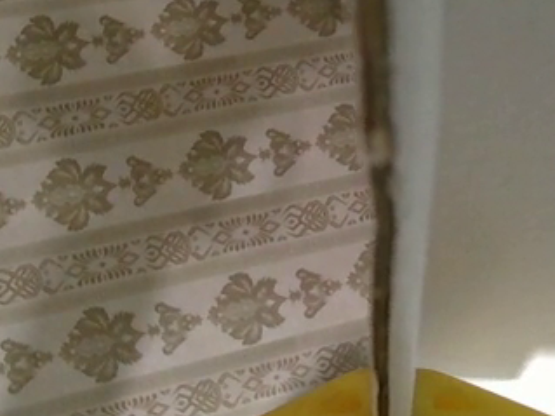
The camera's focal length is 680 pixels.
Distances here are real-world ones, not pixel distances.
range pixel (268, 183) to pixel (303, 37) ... 15.4 cm
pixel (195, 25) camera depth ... 68.7 cm
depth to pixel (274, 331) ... 67.3 cm
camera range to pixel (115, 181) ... 67.7 cm
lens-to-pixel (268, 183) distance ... 68.1 cm
